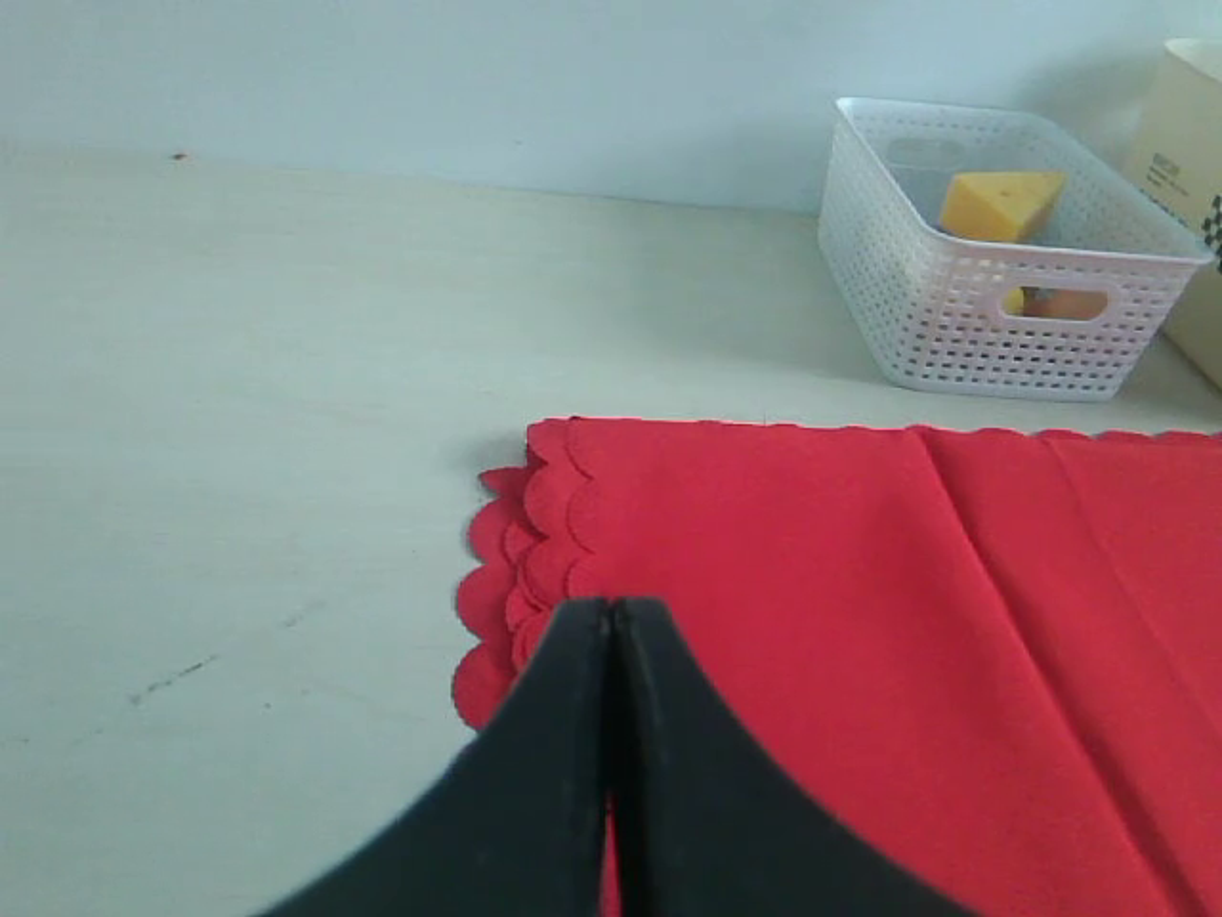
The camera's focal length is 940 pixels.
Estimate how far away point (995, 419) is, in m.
0.49
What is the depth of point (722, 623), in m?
0.34
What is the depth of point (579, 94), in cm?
62.5
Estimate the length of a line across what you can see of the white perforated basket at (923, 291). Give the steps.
Actual size ≈ 21.9 cm
Edges: (820, 237), (1195, 271)
Apparent size = sqrt((1195 - 820)^2 + (271 - 237)^2) = 377 px
